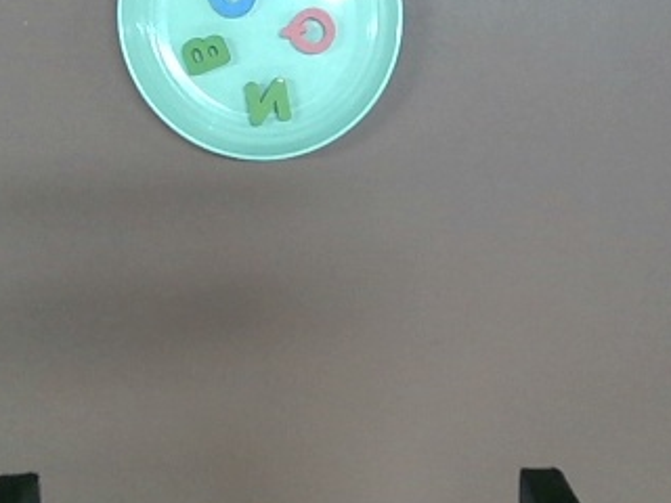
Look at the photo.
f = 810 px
Operator: Can you confirm the mint green plate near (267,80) lies to the right of the end effector?
Robot: no
Operator: Would the mint green plate remain out ahead of the end effector after it moves 1m forward?
Robot: no
Operator: Find how much the mint green plate is above or below the end effector axis, per the wrist camera. Answer in a sentence.
Robot: Seen from the wrist camera, the mint green plate sits off the gripper axis vertically, at 0.089m up.
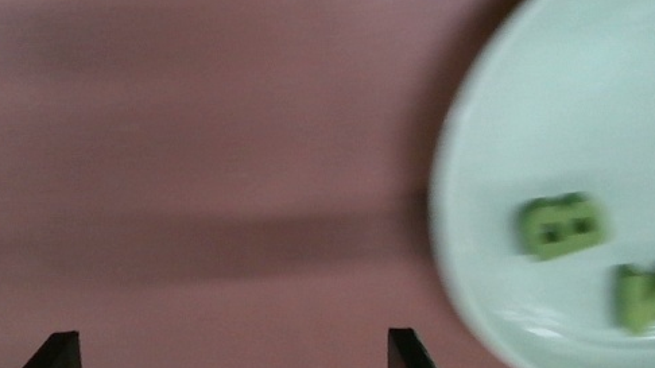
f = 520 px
Operator: Can you confirm the pale mint green plate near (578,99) lies to the right of the end effector?
Robot: yes
Operator: Would the pale mint green plate remain out ahead of the end effector after it moves 0.09m forward?
Robot: no
Operator: Find how much the pale mint green plate is above or below the end effector axis, per the wrist camera. Answer in a sentence.
Robot: Seen from the wrist camera, the pale mint green plate sits off the gripper axis vertically, at 0.074m up.
